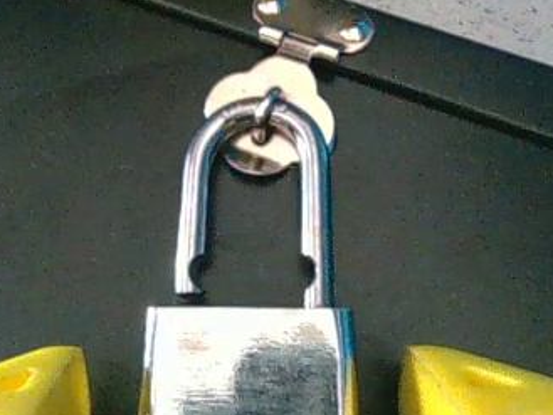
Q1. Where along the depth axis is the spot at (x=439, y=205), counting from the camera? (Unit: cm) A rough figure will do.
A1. 11

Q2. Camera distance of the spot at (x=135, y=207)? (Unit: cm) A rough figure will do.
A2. 11

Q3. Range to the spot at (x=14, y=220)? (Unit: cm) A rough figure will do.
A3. 11

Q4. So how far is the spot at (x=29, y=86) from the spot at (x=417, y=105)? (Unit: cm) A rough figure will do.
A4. 7

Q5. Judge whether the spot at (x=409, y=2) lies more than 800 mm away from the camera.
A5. No.

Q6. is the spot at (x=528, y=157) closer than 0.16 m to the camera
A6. Yes.

